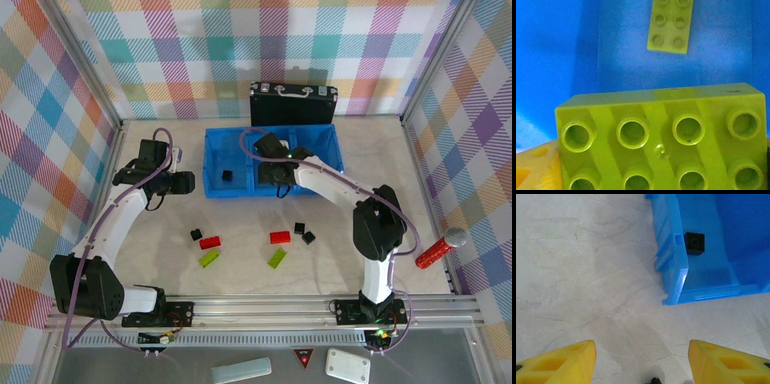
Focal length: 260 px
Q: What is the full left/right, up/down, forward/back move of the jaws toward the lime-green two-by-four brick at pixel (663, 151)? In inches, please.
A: Left 0.0 in / up 0.5 in / back 0.5 in.
